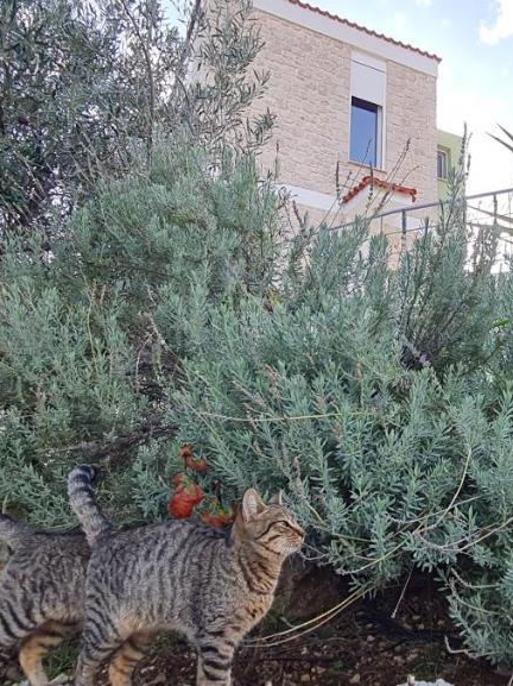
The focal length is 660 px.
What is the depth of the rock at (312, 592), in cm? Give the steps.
Edge pixels: (317, 560), (291, 623)
Real size ≈ 27.7 cm
Size in pixels = √((317 - 291)² + (623 - 560)²) = 68 px
Depth = focal length · real size / size in pixels = 660 · 27.7 / 68 = 268.9 cm
